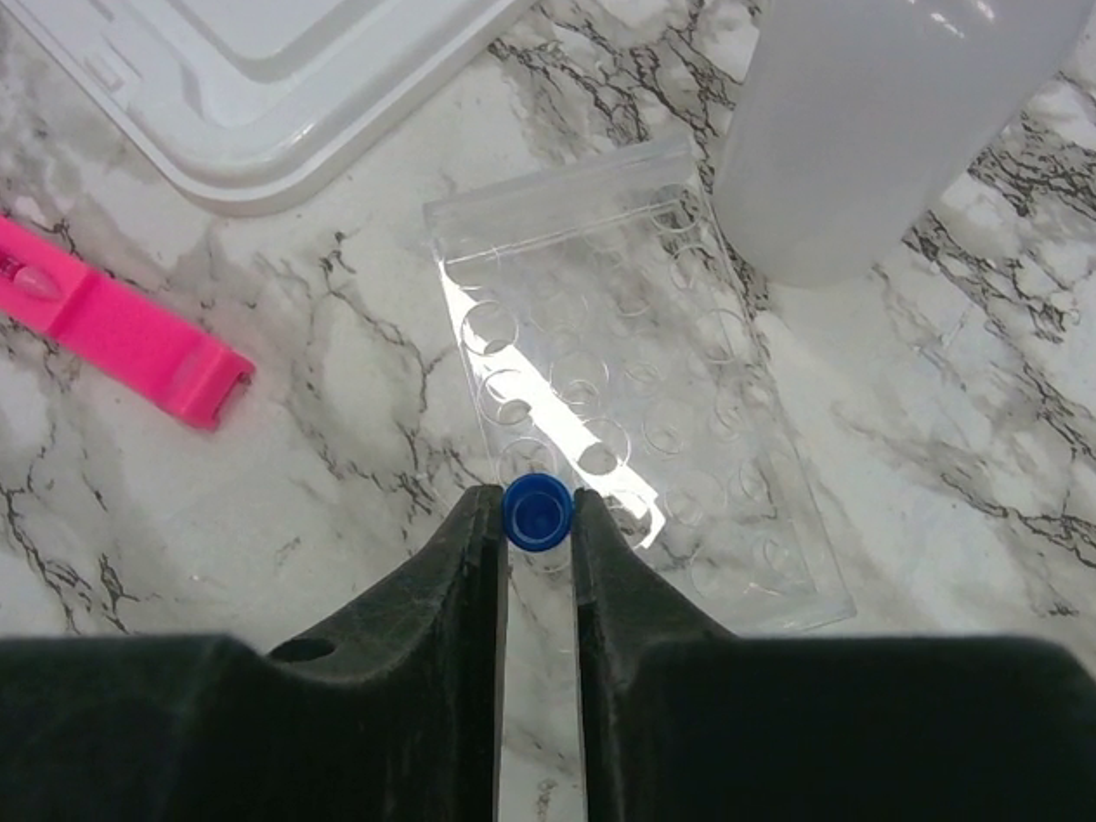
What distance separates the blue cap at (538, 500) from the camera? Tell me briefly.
The blue cap at (538, 500) sits about 13.1 cm away.
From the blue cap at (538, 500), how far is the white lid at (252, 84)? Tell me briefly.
Estimated: 18.4 cm.
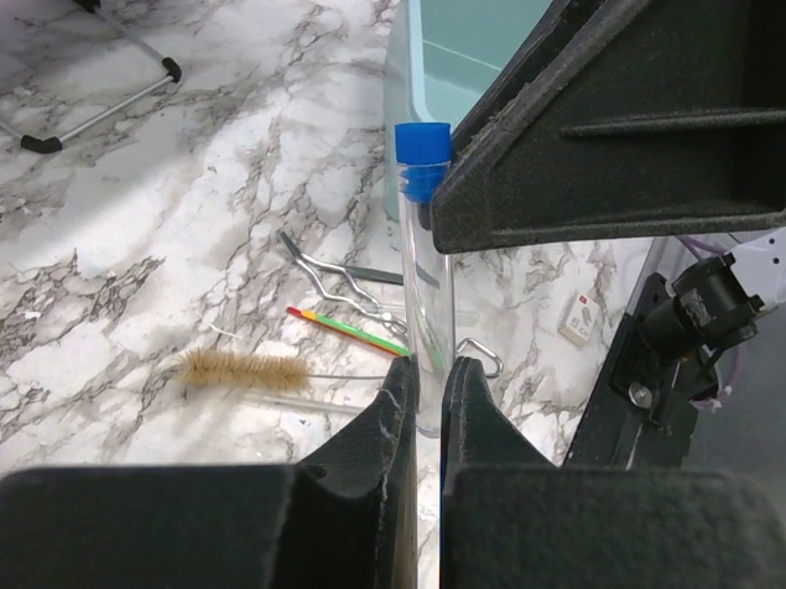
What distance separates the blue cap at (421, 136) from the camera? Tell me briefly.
The blue cap at (421, 136) sits about 12.0 cm away.
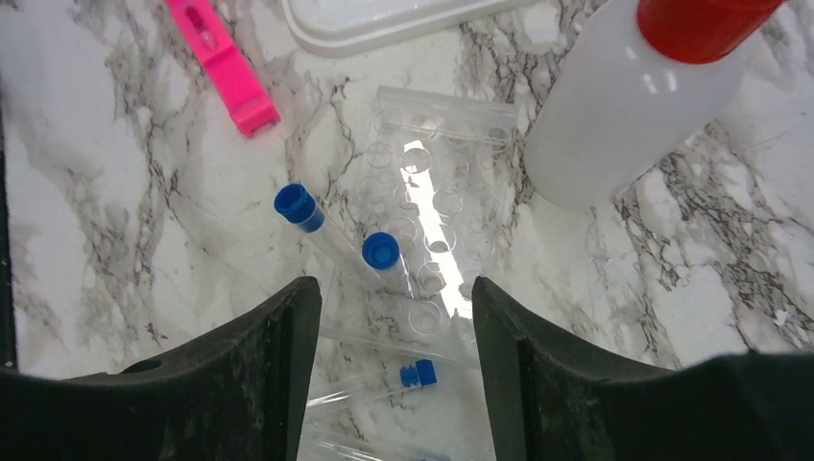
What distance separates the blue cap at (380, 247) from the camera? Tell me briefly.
The blue cap at (380, 247) sits about 14.4 cm away.
